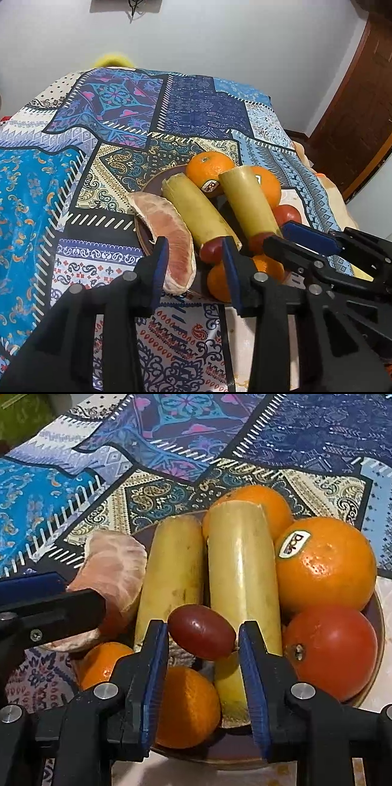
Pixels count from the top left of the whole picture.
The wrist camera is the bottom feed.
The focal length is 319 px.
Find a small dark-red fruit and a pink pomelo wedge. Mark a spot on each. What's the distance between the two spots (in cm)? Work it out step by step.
Small dark-red fruit: pixel (203, 638), depth ≈ 11.4 cm
Pink pomelo wedge: pixel (112, 574), depth ≈ 19.2 cm
Offset in the image plane ≈ 5.8 cm
Depth offset = 19.2 - 11.4 = 7.8 cm
Total distance = √(offset in the image plane² + depth offset²) = √(5.8² + 7.8²) = 9.7 cm
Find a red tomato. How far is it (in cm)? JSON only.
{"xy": [333, 649], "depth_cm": 12.5}
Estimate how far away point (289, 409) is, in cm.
38.2
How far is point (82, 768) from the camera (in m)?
0.051
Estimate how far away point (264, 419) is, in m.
0.375
